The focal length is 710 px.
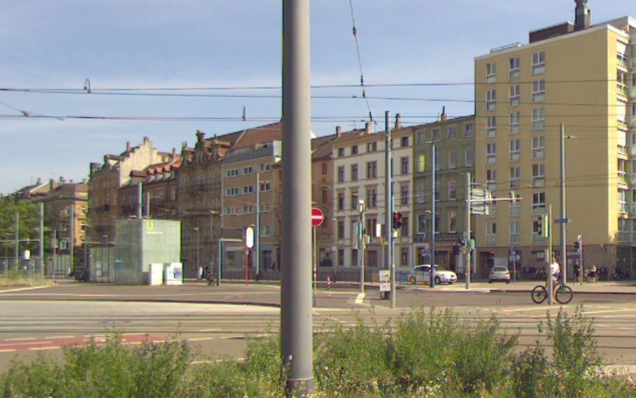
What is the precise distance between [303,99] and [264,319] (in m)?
2.87

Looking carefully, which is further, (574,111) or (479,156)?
(479,156)

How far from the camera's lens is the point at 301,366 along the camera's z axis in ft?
25.4

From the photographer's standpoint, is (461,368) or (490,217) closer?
(461,368)

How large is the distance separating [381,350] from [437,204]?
71.6 meters

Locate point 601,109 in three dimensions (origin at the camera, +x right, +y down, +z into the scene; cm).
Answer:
(2617, -806, 6317)

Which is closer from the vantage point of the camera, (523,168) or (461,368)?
(461,368)

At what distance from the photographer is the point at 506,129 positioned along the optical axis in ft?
234

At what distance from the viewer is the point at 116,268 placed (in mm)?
50033

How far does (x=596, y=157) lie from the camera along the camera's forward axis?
63.2 metres

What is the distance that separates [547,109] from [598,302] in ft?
159

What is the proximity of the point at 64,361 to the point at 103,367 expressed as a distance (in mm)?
318

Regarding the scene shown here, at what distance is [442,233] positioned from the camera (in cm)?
7739

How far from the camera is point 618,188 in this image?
6446 centimetres

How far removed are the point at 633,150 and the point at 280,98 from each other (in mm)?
66198

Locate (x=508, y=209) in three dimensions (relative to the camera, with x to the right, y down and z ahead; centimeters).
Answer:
(1953, 90, 7084)

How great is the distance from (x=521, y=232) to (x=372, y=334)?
6455 centimetres

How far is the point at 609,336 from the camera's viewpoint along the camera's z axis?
12.7 meters

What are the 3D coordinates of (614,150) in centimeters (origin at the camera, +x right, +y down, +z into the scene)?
(2791, -447, 6398)

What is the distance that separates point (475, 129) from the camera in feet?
245

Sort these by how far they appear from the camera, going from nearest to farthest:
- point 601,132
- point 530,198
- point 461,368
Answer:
point 461,368 → point 601,132 → point 530,198

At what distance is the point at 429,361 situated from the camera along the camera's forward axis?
751 centimetres

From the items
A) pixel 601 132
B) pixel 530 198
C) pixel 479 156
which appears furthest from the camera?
pixel 479 156
